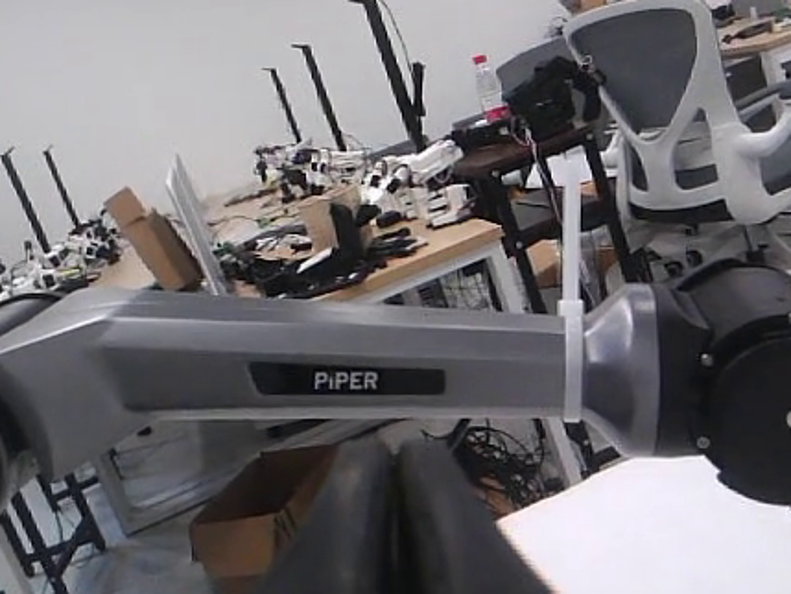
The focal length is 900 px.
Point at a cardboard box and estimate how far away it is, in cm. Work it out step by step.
Pixel: (273, 487)
Endpoints: (206, 569), (328, 446)
Size in the image = √((328 - 206)² + (569 - 446)²) = 173 px
True size ≈ 42.8 cm
Depth = focal length · true size / size in the image = 900 · 42.8 / 173 = 222.7 cm
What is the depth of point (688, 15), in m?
2.27
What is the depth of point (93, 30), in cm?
452.2
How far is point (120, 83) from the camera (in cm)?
460.1
